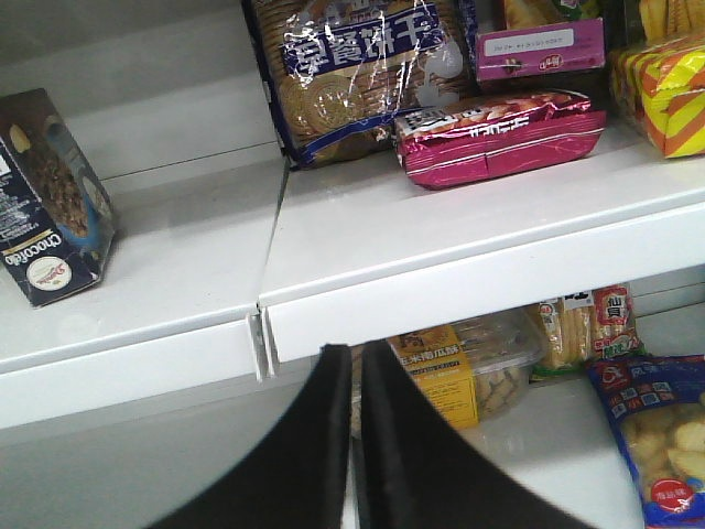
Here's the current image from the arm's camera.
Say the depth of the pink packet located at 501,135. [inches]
13.2 in
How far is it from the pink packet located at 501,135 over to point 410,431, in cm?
28.5 cm
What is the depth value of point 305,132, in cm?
49.3 cm
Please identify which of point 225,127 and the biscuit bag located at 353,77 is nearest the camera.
the biscuit bag located at 353,77
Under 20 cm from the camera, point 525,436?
no
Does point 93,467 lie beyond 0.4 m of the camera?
yes
